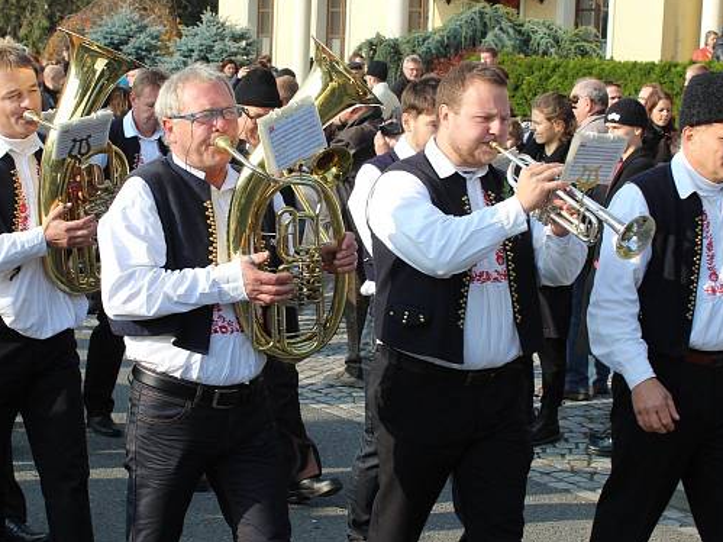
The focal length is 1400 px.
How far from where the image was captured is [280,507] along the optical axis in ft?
13.4

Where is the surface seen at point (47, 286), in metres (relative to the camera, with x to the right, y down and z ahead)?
(-1.11, 0.05, 4.92)

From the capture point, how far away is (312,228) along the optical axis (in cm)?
431

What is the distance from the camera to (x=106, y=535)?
239 inches

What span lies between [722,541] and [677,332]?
0.69 meters

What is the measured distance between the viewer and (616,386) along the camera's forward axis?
4685 millimetres

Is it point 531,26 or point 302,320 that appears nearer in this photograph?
point 302,320

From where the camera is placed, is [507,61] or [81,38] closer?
[81,38]

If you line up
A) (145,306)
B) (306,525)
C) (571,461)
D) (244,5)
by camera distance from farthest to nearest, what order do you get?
(244,5) → (571,461) → (306,525) → (145,306)

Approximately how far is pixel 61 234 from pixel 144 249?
30.5 inches

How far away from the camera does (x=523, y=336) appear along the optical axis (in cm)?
429

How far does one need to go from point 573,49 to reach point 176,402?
62.9 ft

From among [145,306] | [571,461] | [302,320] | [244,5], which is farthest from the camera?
[244,5]

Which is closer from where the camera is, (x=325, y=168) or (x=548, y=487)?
(x=325, y=168)

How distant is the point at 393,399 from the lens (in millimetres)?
4359

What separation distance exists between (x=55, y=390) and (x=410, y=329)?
137 cm

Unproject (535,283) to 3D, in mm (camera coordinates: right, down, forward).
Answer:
(544, 38, 4393)

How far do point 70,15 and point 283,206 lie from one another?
3728 centimetres

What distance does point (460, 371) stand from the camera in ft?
13.9

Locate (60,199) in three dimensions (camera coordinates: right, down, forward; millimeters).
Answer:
(-1055, -251, 4861)

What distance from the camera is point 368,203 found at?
446 centimetres

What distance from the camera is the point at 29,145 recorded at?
16.4 ft

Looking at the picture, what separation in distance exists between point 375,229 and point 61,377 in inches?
51.9
